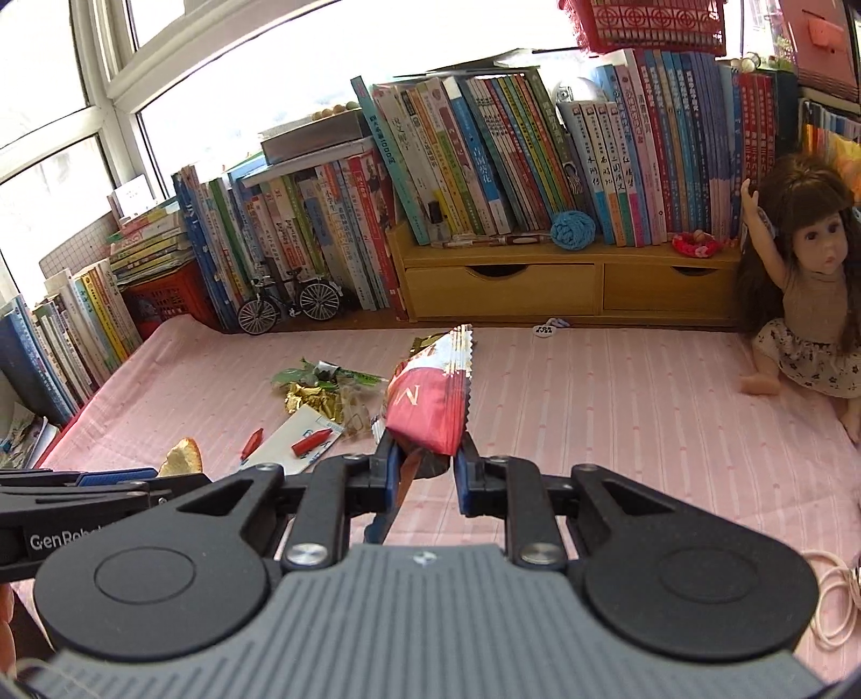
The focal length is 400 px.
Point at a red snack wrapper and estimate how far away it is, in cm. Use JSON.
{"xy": [429, 389], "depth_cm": 13.0}
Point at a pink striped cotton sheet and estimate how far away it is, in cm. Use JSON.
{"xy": [653, 406], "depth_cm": 33.1}
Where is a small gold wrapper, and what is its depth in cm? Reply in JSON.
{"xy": [324, 401], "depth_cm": 40.8}
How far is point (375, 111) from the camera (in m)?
0.424
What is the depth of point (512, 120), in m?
0.411
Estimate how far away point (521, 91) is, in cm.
38.6
